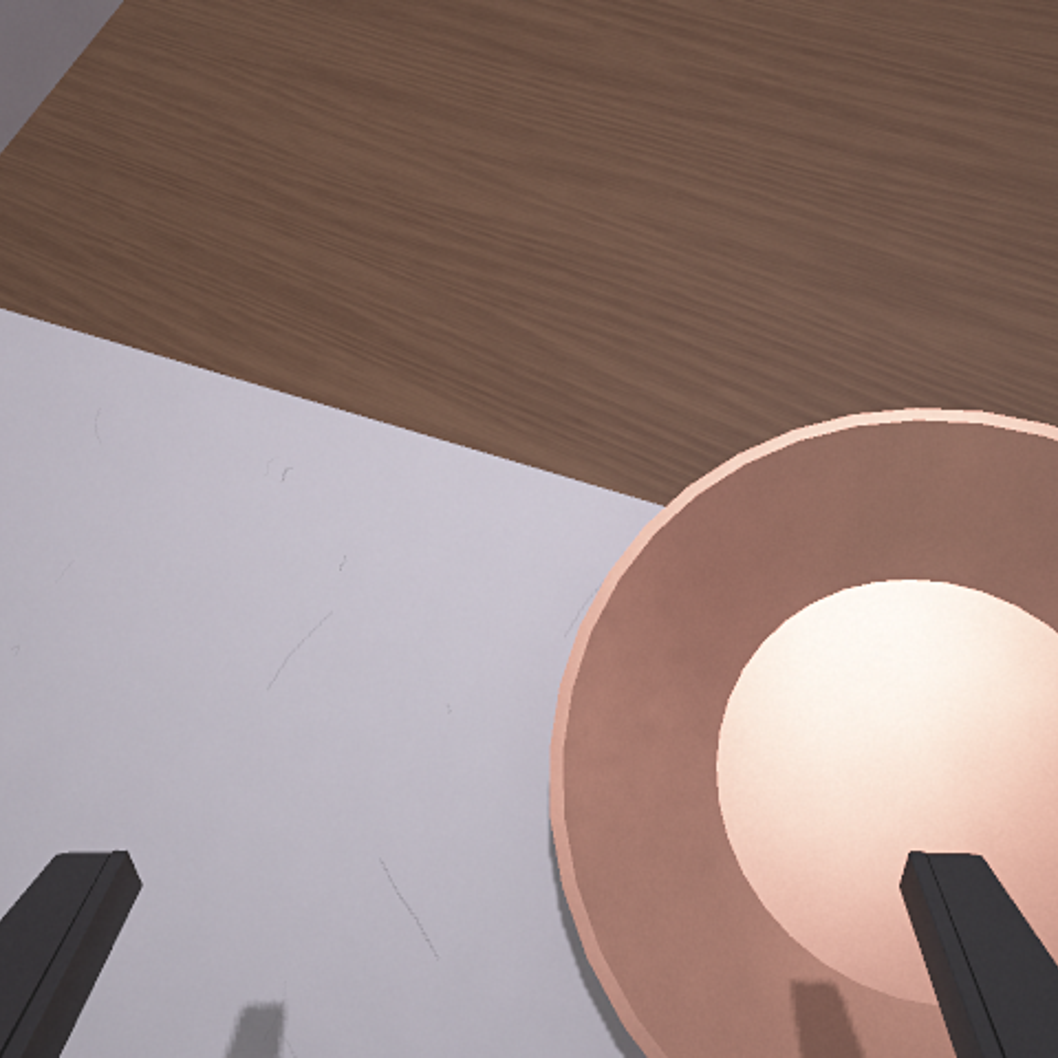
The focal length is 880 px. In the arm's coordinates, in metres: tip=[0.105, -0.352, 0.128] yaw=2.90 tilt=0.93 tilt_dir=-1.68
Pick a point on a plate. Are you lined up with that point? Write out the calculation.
Plate: pixel (926, 713)
Where the gripper would land if lowered straight down: (601, 860)
Offset right in the image: about 0.072 m
Offset up in the image: about 0.032 m
Image right, in the arm's axes = (cos(yaw), sin(yaw)) = (cos(2.90), sin(2.90)) = (-0.971, 0.239)
Image up, in the arm's axes = (-sin(yaw), cos(yaw)) = (-0.239, -0.971)
Move = offset right * image right + offset up * image up = 0.072 * (-0.971, 0.239) + 0.032 * (-0.239, -0.971) = (-0.078, -0.014) m
Target = tip + move = (0.105, -0.352) + (-0.078, -0.014) = (0.027, -0.366) m
Distance to move = sqrt((-0.078)^2 + (-0.014)^2) = 0.079 m
Lined up (within 0.02 m)? 0.079 >= 0.02, so no
